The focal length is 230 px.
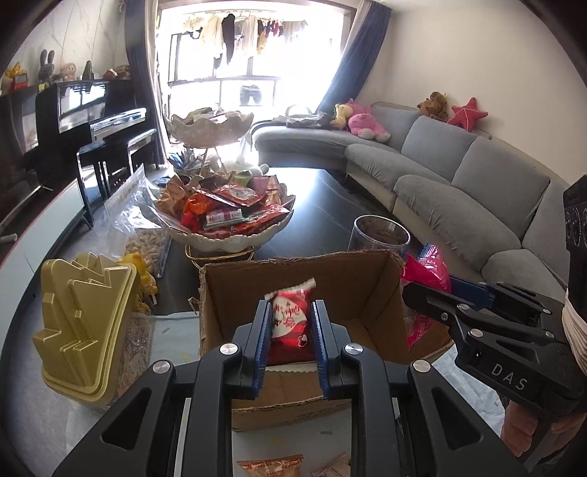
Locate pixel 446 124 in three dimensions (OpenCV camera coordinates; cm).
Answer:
(129.5, -103.7, 132.8)

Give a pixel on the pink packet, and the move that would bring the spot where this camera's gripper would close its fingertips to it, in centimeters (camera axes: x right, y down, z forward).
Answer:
[427,268], offset (9.5, -2.2, 0.5)

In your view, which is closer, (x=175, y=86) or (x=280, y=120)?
(x=280, y=120)

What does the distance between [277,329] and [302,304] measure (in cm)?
1.9

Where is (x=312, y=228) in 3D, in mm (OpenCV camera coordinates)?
(55, -53, 575)

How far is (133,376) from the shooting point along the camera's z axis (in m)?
0.203

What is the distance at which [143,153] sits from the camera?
5.535 ft

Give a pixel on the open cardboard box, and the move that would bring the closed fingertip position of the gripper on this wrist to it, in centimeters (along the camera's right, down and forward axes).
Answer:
[352,279], offset (8.0, 0.4, 15.1)

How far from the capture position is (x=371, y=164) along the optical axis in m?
1.388

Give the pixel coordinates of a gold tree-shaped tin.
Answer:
(84, 323)

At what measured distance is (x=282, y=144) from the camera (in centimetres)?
165.5

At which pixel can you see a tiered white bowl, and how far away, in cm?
[228, 240], 33.3 cm

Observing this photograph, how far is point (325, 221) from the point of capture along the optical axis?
0.617 m

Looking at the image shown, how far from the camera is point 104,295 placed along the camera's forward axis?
0.643 ft

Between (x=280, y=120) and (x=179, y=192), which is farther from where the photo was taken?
(x=280, y=120)

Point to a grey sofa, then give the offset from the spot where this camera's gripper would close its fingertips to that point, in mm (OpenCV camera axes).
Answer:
(459, 184), offset (1184, -496, 1081)

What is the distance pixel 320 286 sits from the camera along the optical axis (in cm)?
27.4

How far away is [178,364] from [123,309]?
0.114 metres

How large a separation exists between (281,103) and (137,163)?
2.864 metres

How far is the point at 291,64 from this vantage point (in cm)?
275.1

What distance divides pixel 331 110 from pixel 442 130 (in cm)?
132.9

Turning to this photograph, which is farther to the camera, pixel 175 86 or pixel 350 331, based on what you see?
pixel 175 86
